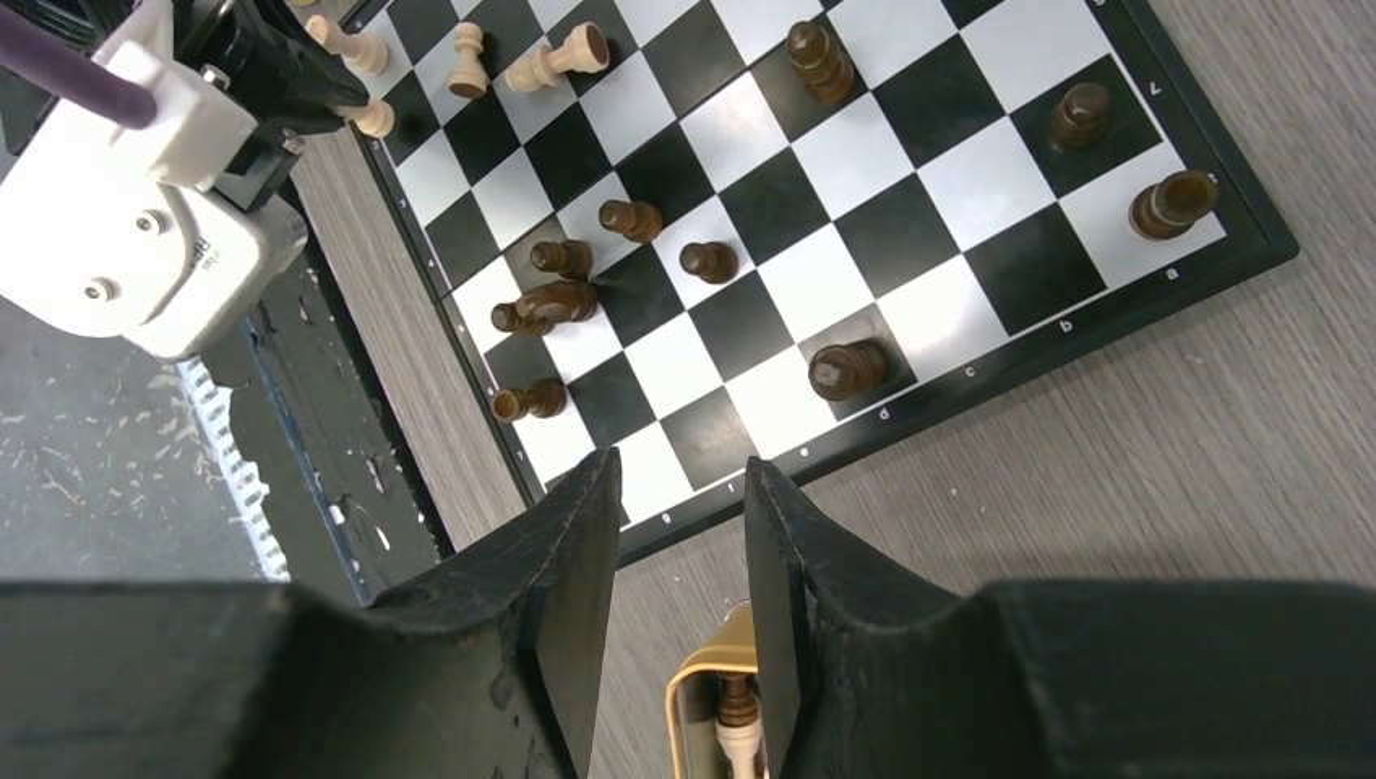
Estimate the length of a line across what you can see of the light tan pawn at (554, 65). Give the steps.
Actual size ≈ 4.3 cm
Opposite edges: (511, 87), (605, 40)
Apparent size = √((605 − 511)² + (87 − 40)²) = 105 px
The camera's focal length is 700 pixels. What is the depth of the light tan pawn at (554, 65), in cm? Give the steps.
Distance from the camera = focal length × actual size ÷ apparent size = 700 × 4.3 ÷ 105 = 28.7 cm
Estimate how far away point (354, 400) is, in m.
0.365
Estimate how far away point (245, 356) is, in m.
0.389
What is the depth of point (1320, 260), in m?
0.207
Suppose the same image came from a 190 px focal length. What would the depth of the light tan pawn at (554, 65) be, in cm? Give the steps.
Distance from the camera = focal length × actual size ÷ apparent size = 190 × 4.3 ÷ 105 = 7.8 cm
